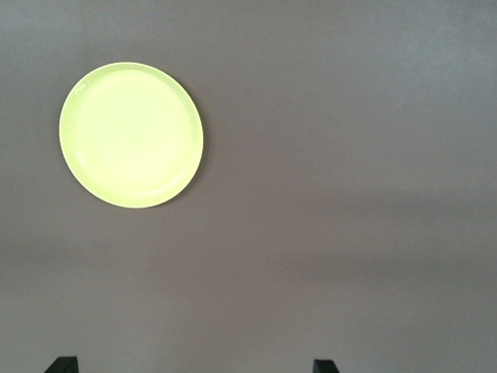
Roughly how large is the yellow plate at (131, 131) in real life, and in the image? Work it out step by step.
Physical span: about 18.6 cm
Edges: (131, 63), (131, 207)
Span in the image = 207 - 63 = 144 px
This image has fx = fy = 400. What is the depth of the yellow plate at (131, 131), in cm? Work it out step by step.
Distance from the camera = focal length * physical span / span in the image = 400 * 18.6 / 144 = 51.7 cm
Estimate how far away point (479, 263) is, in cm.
58.9
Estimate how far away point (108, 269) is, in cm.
59.2
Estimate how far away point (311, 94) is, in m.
0.512
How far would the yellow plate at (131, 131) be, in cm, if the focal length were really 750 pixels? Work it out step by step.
Distance from the camera = focal length * physical span / span in the image = 750 * 18.6 / 144 = 96.9 cm
